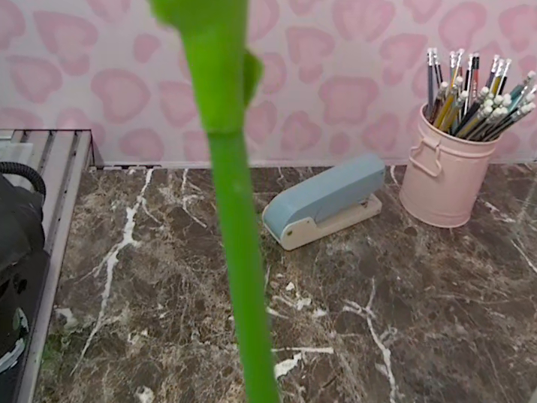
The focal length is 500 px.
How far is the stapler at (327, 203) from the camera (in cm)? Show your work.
Actual size ≈ 6.8 cm
Opposite edges: (315, 175), (339, 230)
Size in the image = √((339 - 315)² + (230 - 175)²) = 60 px
Distance from the camera = focal length · actual size / size in the image = 500 · 6.8 / 60 = 56.7 cm
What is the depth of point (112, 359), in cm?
40.6
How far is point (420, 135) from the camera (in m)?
0.579
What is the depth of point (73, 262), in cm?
48.1
